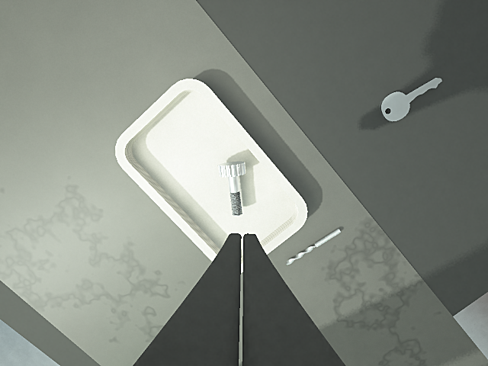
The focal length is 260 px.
> How far must the jaws travel forward to reach the level of the key located at [402, 101]?
9cm
> How far ahead of your fingertips is the drill bit located at [316, 245], counting only the way the gripper faces?
8cm
> What side-to-side motion aligns the claw with the drill bit located at [316, 245]?
6cm right
